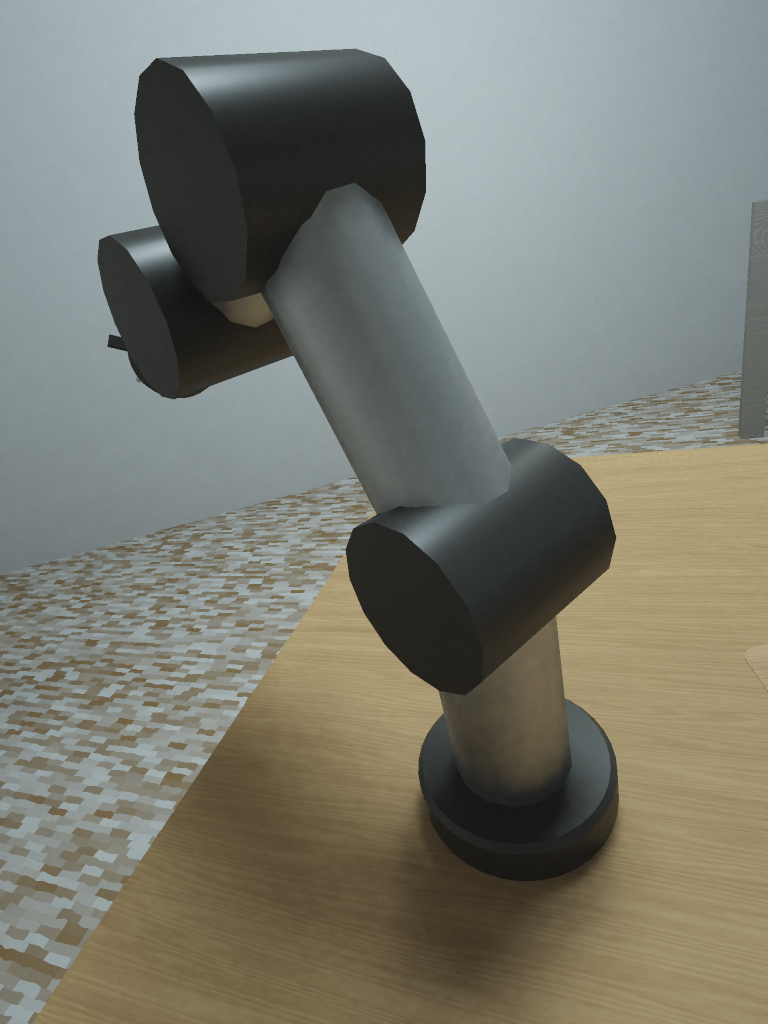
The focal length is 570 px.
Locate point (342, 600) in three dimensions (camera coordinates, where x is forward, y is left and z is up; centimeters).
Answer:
(67.6, 4.9, -10.4)

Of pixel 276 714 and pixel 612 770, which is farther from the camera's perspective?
pixel 276 714

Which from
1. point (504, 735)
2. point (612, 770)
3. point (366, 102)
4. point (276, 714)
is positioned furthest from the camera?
point (276, 714)

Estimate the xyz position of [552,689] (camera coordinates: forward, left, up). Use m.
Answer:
(0.336, -0.099, -0.104)

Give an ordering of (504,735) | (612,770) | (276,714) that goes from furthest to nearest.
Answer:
(276,714), (612,770), (504,735)

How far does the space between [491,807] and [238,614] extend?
83.84 inches

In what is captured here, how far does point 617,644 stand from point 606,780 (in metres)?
0.17

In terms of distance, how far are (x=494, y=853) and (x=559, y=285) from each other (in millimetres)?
3285

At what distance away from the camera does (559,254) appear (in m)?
3.09

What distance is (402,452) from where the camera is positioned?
0.28 meters

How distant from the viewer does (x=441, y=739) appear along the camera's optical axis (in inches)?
16.74

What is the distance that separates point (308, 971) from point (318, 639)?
12.26 inches

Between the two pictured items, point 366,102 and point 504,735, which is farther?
point 504,735

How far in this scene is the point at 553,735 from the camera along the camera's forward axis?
0.35 meters

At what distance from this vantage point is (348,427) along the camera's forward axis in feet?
0.97

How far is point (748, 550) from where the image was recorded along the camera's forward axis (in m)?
0.59

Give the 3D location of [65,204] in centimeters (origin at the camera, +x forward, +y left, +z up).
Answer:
(261.6, 145.3, 140.2)

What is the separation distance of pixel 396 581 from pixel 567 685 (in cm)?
27.0

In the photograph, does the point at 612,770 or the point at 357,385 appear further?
the point at 612,770

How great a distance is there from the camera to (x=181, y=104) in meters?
0.25

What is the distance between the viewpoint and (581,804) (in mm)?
358

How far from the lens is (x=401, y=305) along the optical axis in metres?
0.28

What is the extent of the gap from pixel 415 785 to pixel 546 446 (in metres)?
0.28
